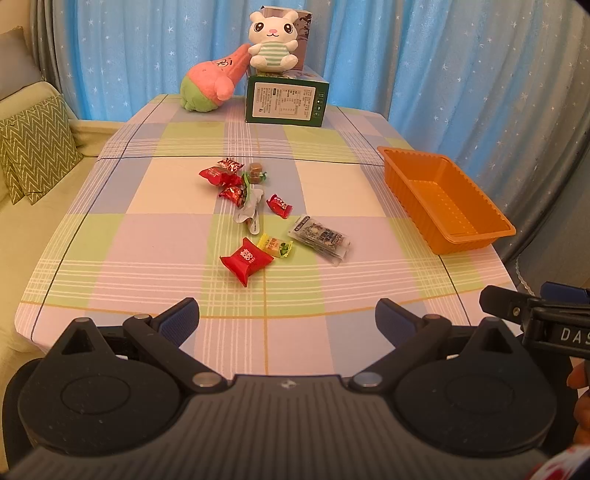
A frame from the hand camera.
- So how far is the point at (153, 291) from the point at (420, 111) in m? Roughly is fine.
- 1.08m
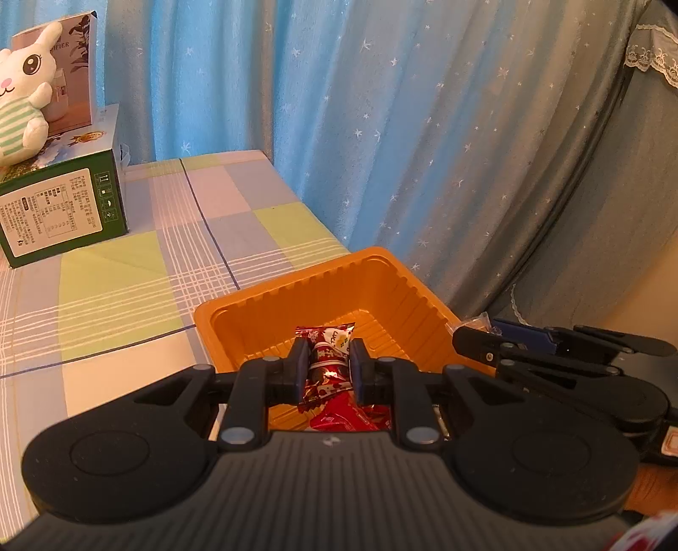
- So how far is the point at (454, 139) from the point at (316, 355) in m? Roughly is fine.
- 0.84m
